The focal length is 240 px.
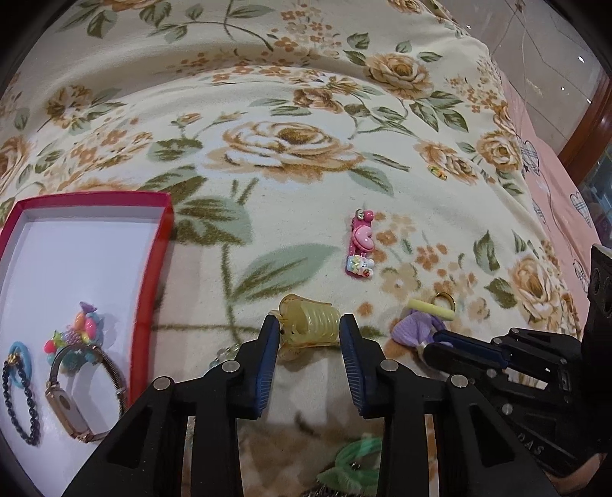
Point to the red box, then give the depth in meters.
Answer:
(151, 275), 0.118 meters

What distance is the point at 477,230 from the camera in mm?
237

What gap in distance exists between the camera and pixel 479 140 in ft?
1.364

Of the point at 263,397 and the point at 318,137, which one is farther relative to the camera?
the point at 318,137

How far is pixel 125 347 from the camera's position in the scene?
0.345 ft

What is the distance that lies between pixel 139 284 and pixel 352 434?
163 millimetres

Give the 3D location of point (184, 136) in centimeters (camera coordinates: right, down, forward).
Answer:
(-13.8, -13.9, 20.7)

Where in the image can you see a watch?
(70, 404)

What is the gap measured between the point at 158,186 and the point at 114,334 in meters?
0.134

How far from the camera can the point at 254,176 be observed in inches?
7.77

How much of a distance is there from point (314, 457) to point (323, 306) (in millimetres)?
88

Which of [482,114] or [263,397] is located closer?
[263,397]

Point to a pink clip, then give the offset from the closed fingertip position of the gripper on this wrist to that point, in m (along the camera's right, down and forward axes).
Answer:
(362, 245), offset (0.040, -0.048, 0.046)

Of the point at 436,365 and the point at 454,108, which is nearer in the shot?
the point at 436,365

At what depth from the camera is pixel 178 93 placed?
24.4 cm

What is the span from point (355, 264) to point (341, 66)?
0.437 meters

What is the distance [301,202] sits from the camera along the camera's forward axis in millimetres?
193

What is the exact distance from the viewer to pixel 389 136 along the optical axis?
0.306 meters

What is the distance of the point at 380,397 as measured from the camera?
6.8 centimetres

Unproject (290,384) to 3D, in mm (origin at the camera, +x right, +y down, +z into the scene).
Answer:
(-11, 70, 122)
